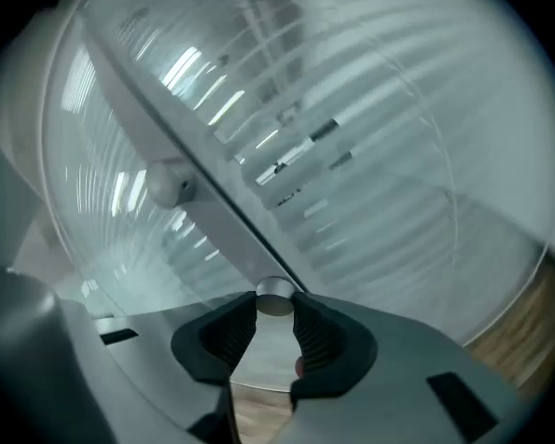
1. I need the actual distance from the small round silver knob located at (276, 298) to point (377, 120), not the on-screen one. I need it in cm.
14
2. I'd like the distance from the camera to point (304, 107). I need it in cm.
7
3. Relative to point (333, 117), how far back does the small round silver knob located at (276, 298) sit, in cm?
3
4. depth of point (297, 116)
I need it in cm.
8
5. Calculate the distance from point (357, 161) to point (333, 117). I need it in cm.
3
